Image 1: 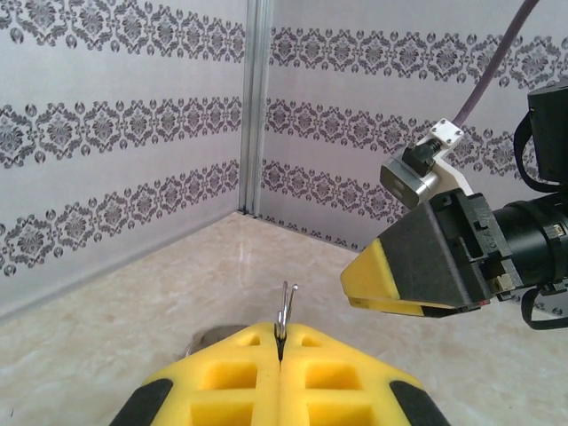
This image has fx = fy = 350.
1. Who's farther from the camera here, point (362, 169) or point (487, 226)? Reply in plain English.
Of point (362, 169) and point (487, 226), the more distant from the viewpoint is point (362, 169).
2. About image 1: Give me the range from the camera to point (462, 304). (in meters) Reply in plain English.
Looking through the camera, point (462, 304) is about 0.176 metres away.
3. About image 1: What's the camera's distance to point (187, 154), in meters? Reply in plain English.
From the lens, point (187, 154) is about 0.644 metres away.
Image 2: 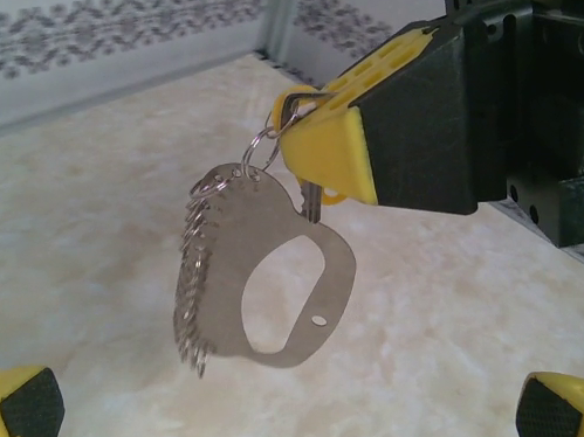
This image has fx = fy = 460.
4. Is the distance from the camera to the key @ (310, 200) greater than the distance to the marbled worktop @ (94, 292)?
nope
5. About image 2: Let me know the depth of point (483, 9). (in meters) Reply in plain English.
Seen from the camera, point (483, 9) lies at a depth of 0.137 metres.
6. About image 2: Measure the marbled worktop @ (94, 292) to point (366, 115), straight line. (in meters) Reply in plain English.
The straight-line distance between the marbled worktop @ (94, 292) and point (366, 115) is 0.307 metres.
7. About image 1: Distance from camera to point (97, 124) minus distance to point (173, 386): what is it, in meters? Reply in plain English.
Along the optical axis, point (97, 124) lies beyond point (173, 386) by 0.418 metres.
